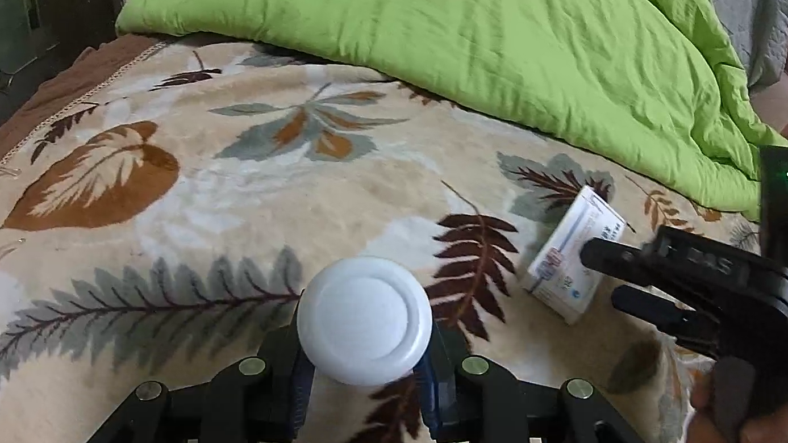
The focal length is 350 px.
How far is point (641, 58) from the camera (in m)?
0.37
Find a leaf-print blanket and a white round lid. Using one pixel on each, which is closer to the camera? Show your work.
Leaf-print blanket: at (196, 183), depth: about 22.8 cm
White round lid: at (363, 322), depth: about 7.2 cm
Comparison: 7.2 < 22.8
Answer: white round lid
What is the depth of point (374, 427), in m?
0.14
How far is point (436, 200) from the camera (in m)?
0.25
